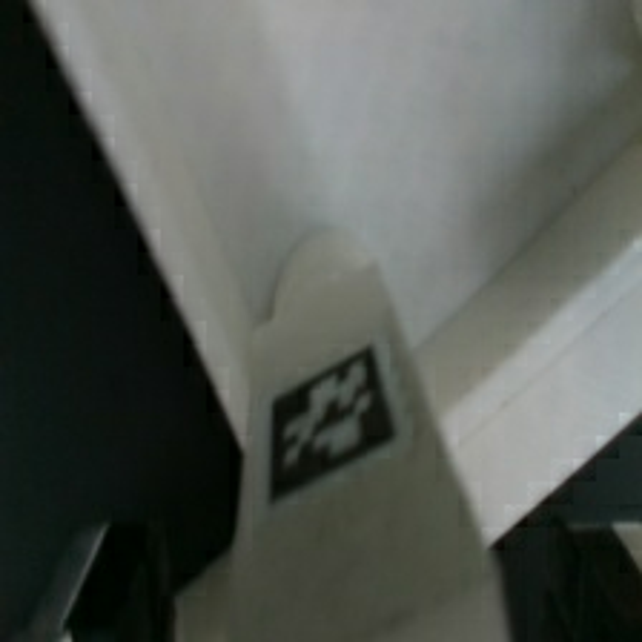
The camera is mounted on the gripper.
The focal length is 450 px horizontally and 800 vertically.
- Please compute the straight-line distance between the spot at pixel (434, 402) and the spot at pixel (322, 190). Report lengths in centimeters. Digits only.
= 5
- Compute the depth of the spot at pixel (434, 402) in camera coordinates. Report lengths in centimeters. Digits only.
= 12
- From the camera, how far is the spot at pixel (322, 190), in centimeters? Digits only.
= 13
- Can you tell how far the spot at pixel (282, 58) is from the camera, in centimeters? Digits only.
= 12
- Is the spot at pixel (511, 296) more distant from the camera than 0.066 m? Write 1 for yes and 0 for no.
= 1
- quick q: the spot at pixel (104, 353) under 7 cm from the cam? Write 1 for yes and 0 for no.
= 0
